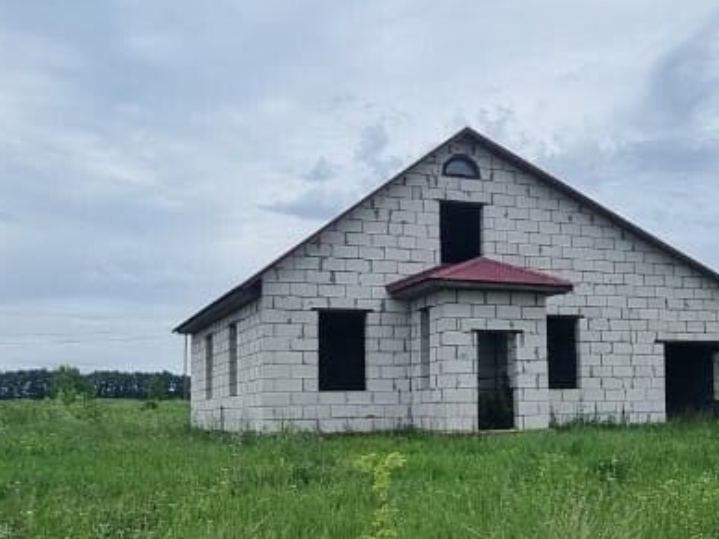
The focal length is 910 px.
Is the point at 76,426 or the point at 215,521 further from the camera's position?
the point at 76,426

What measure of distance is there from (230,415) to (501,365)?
593 centimetres

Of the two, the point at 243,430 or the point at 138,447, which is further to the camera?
the point at 243,430

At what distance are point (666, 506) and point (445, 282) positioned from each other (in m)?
9.28

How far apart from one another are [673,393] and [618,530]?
1732cm

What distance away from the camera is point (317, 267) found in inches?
682

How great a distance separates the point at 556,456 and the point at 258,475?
3.47 meters

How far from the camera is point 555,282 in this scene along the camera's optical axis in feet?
54.0

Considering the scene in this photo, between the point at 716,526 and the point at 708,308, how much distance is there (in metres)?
13.7

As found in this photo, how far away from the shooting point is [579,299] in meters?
18.1

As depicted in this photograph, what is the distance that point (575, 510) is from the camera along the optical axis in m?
5.76

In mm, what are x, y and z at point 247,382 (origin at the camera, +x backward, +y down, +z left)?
(-18499, 2252, 2119)

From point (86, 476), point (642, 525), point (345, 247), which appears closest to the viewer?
point (642, 525)

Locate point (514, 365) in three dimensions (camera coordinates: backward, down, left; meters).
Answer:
(-16.59, 1.78, -2.86)

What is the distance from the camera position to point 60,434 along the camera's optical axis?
18.8 metres

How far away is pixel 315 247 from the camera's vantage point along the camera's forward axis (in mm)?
17390

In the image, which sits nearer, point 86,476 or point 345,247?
point 86,476

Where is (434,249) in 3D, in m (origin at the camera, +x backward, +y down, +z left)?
(-17.98, -0.38, -1.51)

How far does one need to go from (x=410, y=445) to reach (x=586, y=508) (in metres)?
7.54

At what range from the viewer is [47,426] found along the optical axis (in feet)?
74.9

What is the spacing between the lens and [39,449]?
14092 millimetres

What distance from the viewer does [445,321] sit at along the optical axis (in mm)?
16169

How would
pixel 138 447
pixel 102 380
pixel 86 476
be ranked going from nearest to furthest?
1. pixel 86 476
2. pixel 138 447
3. pixel 102 380
